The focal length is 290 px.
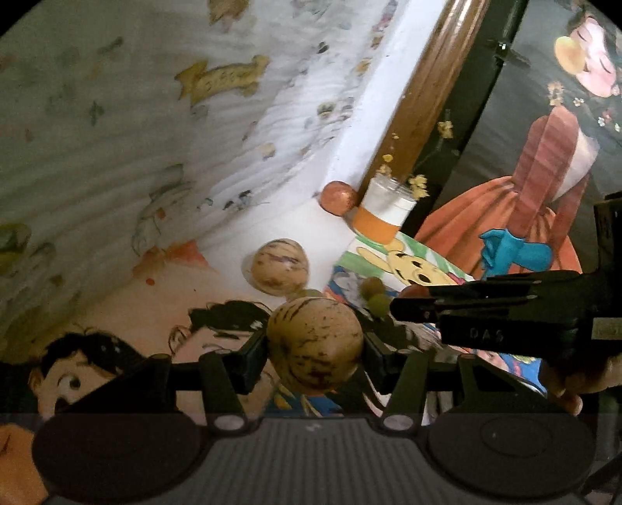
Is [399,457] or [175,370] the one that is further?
[175,370]

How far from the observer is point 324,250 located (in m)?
0.39

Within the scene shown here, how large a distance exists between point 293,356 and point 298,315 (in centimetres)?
2.1

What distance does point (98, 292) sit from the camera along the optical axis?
14.1cm

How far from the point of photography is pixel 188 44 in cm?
9.4

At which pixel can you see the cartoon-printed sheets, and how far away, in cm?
(128, 350), 15.1 cm

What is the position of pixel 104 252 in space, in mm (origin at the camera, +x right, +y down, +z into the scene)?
(-113, -8, 127)

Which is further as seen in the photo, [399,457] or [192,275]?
[192,275]

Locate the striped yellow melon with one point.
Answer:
(315, 346)

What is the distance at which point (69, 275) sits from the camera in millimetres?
106

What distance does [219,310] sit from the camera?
0.721 feet

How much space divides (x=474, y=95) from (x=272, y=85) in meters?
0.69

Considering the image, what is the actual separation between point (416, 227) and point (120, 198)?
0.77 m

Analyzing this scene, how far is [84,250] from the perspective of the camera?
0.11 meters

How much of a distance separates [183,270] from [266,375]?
0.362 feet

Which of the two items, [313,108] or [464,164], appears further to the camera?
[464,164]

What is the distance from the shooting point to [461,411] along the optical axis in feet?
0.19

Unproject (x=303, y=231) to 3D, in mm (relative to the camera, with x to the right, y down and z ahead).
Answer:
(-13, -51, 410)

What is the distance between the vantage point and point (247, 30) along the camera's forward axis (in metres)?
0.12
